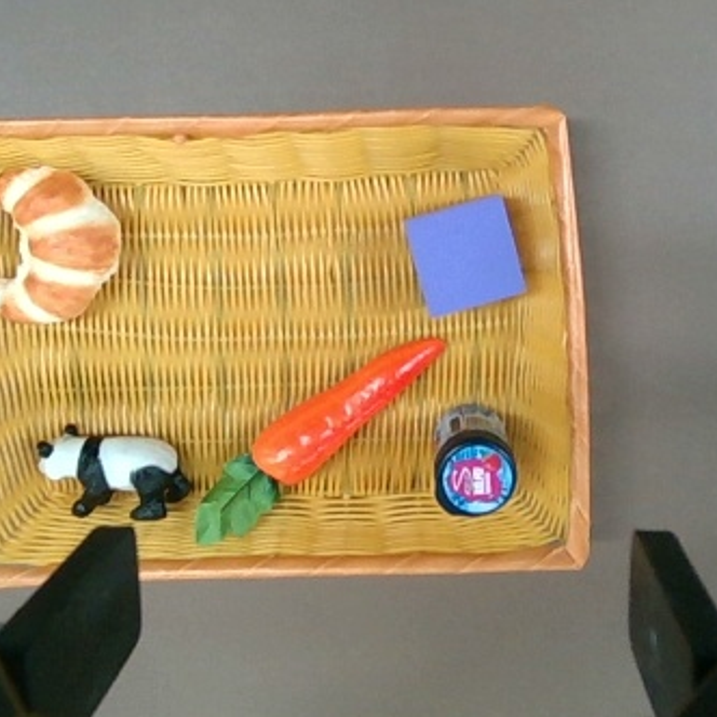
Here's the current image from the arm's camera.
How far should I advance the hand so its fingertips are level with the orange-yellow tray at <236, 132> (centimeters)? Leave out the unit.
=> 34.6
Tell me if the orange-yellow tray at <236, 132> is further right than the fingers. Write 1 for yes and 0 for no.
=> 0
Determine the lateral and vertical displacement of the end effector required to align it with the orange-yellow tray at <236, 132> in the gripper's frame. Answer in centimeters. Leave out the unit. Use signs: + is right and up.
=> (-11.0, 11.1)
